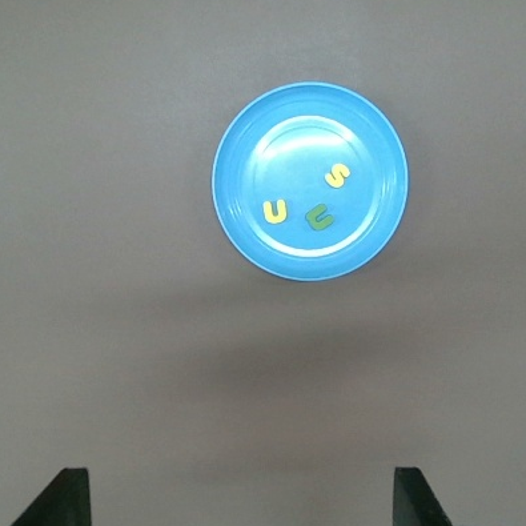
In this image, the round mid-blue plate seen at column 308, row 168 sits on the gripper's right.
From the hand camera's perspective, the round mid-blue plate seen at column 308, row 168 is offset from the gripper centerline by 0.15 m up.
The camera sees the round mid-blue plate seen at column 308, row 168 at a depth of 0.53 m.
